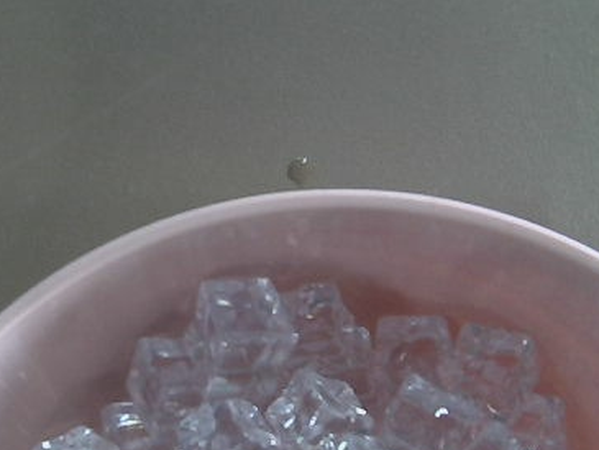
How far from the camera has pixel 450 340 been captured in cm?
20.2

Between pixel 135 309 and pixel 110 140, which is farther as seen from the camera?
pixel 110 140

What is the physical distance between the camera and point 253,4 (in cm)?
24.9

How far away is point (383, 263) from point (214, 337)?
0.048 m

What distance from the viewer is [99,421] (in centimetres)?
19.8

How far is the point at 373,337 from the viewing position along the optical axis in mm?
202

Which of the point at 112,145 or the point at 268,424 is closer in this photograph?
the point at 268,424

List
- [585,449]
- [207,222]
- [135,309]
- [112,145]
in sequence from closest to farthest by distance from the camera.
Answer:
[207,222] → [135,309] → [585,449] → [112,145]

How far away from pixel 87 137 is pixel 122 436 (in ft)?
0.326

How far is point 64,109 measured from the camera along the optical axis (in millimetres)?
244

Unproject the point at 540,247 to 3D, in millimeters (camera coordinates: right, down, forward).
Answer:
(47, 5, 154)

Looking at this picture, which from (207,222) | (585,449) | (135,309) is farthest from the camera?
(585,449)

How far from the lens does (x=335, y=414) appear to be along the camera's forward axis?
0.198 m

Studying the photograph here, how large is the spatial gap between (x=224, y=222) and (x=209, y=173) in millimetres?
102

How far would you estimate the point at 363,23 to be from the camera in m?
0.250

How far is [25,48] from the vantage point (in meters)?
0.246

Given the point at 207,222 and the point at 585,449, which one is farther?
the point at 585,449

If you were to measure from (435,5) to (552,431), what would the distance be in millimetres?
134

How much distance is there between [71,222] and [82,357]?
7.2cm

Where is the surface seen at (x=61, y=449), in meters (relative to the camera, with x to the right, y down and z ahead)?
(-0.064, 0.060, 0.195)

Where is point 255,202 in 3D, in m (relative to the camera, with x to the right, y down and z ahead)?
(-0.008, -0.004, 0.144)

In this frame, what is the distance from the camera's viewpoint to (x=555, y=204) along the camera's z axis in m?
0.247

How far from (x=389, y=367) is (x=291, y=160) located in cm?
7.8
